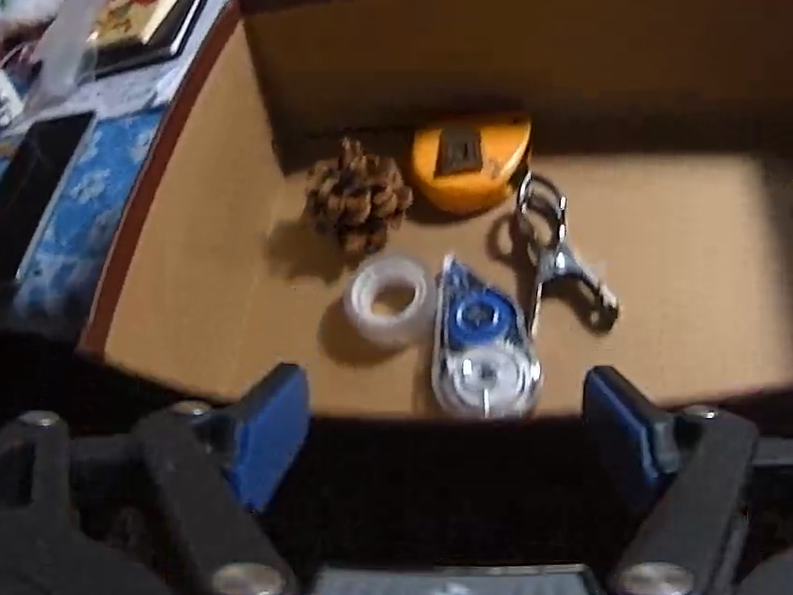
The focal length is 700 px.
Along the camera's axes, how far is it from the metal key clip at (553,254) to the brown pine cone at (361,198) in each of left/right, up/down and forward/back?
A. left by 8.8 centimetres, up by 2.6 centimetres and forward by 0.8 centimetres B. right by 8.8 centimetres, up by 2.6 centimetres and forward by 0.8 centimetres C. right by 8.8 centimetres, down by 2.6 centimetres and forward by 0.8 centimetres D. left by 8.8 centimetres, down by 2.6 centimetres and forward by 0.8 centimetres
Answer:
A.
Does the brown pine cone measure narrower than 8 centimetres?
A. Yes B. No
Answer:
A.
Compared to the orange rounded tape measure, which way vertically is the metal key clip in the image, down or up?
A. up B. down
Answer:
B.
